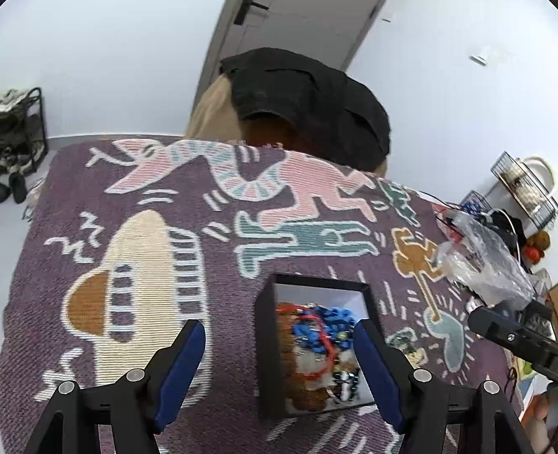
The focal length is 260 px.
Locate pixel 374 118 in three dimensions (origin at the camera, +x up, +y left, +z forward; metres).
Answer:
(0.291, -0.248, 0.610)

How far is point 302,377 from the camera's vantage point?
0.18 m

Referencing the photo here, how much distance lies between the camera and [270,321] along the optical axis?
189mm

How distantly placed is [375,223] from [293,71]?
0.39 m

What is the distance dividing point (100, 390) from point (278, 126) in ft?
2.00

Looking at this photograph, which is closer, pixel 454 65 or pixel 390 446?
pixel 390 446

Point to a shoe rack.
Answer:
(6, 134)

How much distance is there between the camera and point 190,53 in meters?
1.16

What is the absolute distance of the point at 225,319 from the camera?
22.4cm

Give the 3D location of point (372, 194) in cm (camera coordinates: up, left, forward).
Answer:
(6.7, -18.3, 48.8)

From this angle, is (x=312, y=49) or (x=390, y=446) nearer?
(x=390, y=446)

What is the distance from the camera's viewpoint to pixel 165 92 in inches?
51.01

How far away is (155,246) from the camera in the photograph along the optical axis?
24.7cm

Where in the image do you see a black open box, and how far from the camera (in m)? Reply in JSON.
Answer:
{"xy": [269, 340], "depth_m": 0.183}

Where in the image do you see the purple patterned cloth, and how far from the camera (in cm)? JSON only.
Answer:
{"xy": [115, 222], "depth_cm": 24.6}

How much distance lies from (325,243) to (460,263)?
0.31 m

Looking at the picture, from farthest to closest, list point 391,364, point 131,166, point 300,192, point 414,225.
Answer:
point 414,225, point 300,192, point 131,166, point 391,364

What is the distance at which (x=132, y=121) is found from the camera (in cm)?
135.4

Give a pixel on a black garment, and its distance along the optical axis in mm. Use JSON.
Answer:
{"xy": [309, 100], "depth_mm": 563}

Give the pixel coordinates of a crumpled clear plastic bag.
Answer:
(482,260)

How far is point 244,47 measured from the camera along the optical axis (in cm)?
122.8

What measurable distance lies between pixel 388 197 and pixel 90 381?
1.832 feet
